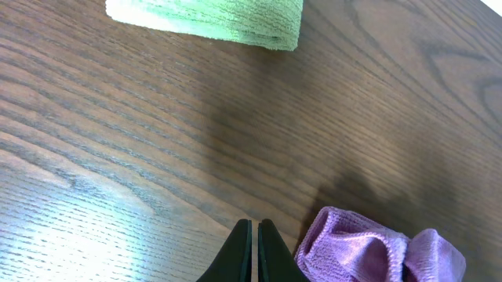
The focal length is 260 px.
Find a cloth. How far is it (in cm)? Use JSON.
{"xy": [259, 23], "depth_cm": 19.7}
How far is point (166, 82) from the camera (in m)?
0.198
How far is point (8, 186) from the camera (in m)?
0.167
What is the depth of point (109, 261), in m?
0.183
